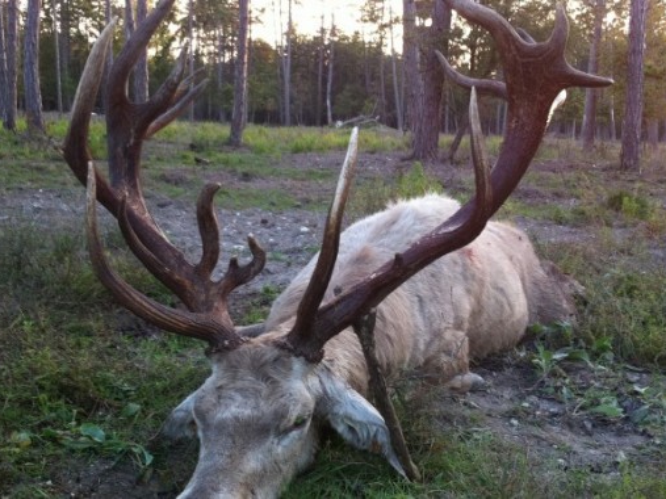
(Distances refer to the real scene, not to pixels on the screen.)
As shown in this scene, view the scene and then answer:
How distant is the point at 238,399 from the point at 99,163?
1021 centimetres

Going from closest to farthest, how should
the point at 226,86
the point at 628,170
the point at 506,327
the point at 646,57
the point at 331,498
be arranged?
the point at 331,498 < the point at 506,327 < the point at 628,170 < the point at 646,57 < the point at 226,86

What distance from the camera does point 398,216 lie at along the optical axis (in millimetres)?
5043

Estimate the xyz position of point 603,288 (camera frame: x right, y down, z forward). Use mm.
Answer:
(1996, 286, 5803)

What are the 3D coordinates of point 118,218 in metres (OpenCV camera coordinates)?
(-0.95, -0.14, 3.37)

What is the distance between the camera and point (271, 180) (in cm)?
1370

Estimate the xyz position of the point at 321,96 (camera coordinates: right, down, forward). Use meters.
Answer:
(-0.96, -12.27, 61.81)

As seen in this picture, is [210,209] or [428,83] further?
[428,83]

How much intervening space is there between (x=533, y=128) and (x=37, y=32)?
1592 cm

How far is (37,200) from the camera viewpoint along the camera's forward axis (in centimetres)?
947

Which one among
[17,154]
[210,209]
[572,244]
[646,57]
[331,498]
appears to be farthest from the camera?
[646,57]

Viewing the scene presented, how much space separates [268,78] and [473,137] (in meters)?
53.8

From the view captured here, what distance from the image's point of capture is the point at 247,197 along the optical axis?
11.2 meters

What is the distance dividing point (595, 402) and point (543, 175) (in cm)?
1188

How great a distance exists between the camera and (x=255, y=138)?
76.0ft

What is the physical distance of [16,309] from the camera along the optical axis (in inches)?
184

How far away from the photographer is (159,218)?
893cm

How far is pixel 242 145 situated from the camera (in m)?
20.6

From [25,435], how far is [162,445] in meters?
0.60

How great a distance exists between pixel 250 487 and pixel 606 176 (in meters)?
14.3

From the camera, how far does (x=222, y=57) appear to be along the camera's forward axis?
54.0m

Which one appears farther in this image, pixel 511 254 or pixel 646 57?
pixel 646 57

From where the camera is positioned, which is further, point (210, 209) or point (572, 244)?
point (572, 244)
